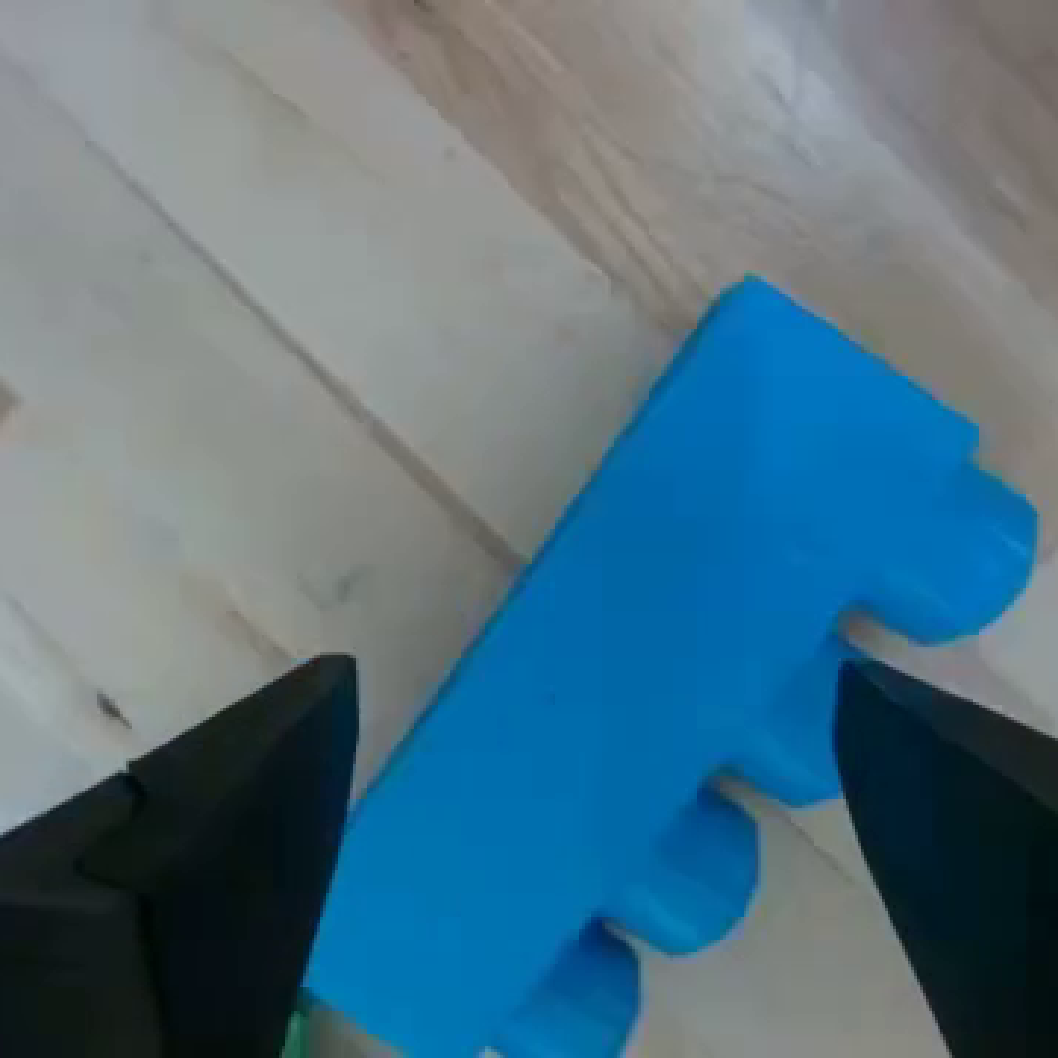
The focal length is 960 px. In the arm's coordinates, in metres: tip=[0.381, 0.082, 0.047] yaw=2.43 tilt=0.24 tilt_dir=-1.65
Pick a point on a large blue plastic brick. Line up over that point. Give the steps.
Large blue plastic brick: at (786, 504)
Spot straight below the gripper: (611, 636)
Offset right in the picture ~ 0.023 m
Offset up in the picture ~ 0.020 m
Picture right, in the arm's axes = (cos(yaw), sin(yaw)) = (cos(2.43), sin(2.43)) = (-0.757, 0.653)
Picture up, in the arm's axes = (-sin(yaw), cos(yaw)) = (-0.653, -0.757)
Move = offset right * picture right + offset up * picture up = 0.023 * (-0.757, 0.653) + 0.020 * (-0.653, -0.757) = (-0.030, 0.000) m
Target = tip + move = (0.381, 0.082) + (-0.030, 0.000) = (0.351, 0.082) m
Distance to move = sqrt((-0.030)**2 + 0.000**2) = 0.030 m
Lined up before moving (within 0.02 m)? 0.030 >= 0.02, so no
